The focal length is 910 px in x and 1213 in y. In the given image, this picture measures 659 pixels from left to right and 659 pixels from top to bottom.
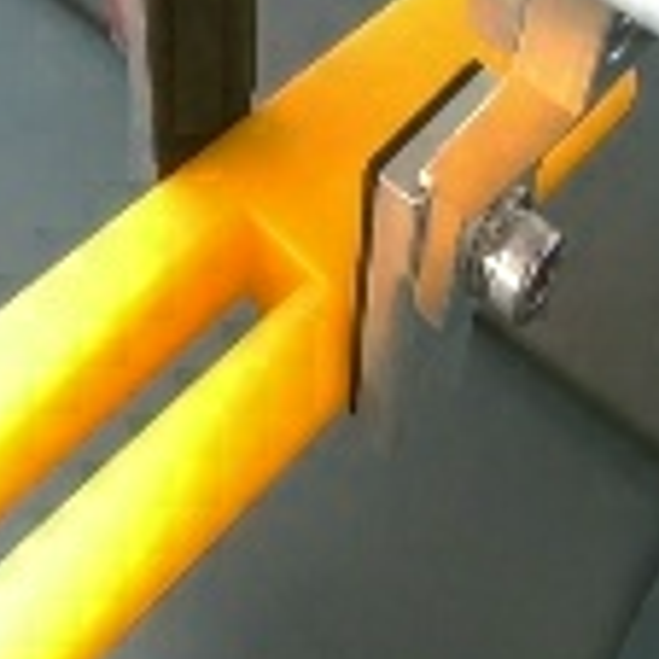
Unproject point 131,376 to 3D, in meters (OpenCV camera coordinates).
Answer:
(-0.029, 0.005, 0.133)

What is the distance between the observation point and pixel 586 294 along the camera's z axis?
309mm

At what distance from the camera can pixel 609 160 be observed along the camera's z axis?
30.6 cm

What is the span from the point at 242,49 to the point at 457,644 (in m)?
0.166

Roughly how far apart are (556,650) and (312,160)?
0.166 m

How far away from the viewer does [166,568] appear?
11.6cm

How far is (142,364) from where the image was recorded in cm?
13.4

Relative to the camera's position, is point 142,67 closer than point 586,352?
Yes

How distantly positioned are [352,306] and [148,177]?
1.51 inches

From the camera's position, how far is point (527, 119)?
113 millimetres

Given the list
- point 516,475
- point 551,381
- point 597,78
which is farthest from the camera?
point 551,381

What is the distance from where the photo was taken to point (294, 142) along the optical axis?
150mm

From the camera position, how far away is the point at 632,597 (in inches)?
11.06

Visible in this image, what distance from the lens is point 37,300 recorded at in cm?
12.8

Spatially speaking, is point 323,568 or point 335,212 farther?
point 323,568

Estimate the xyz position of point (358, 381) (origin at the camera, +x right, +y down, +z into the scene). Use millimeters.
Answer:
(4, 6, 134)

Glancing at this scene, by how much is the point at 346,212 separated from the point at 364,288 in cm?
1.6

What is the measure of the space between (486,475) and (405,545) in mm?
35

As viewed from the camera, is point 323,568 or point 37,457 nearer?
point 37,457

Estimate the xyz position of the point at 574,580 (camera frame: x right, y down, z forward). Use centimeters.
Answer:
(7.5, 5.8, 28.2)

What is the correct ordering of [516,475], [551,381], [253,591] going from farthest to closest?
[551,381] → [516,475] → [253,591]

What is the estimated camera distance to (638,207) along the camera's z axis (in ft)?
0.993

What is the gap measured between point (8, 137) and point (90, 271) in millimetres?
250
